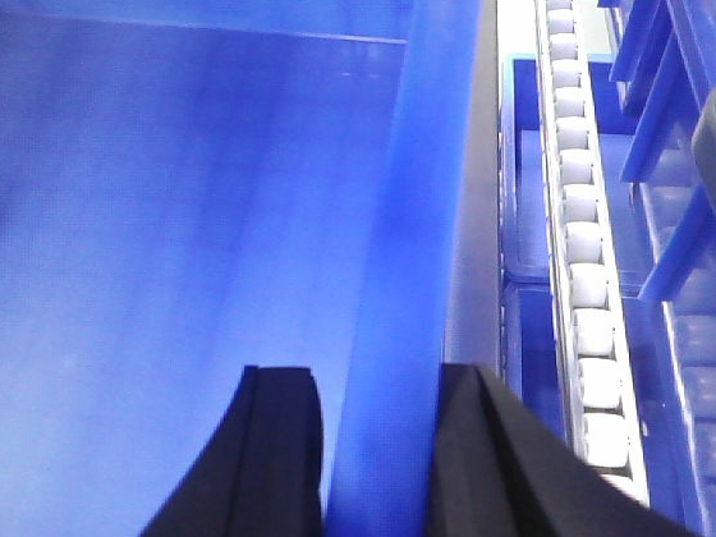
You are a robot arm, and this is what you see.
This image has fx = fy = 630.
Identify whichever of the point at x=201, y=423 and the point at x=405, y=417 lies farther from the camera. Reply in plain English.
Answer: Given the point at x=201, y=423 and the point at x=405, y=417, the farther one from the lens is the point at x=201, y=423.
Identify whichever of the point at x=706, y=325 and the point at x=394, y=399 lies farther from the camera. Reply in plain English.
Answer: Given the point at x=706, y=325 and the point at x=394, y=399, the farther one from the lens is the point at x=706, y=325.
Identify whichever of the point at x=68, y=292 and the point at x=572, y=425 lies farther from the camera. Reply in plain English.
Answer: Given the point at x=68, y=292 and the point at x=572, y=425, the farther one from the lens is the point at x=572, y=425.
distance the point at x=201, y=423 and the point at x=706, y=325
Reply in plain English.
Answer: The direct distance between the point at x=201, y=423 and the point at x=706, y=325 works out to 270 mm.
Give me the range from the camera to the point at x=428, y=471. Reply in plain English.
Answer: The point at x=428, y=471 sits 91 mm from the camera.
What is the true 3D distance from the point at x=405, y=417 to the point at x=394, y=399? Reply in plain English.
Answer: Taking depth into account, the point at x=405, y=417 and the point at x=394, y=399 are 4 mm apart.
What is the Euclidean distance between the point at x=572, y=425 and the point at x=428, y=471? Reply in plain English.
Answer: The direct distance between the point at x=572, y=425 and the point at x=428, y=471 works out to 331 mm.
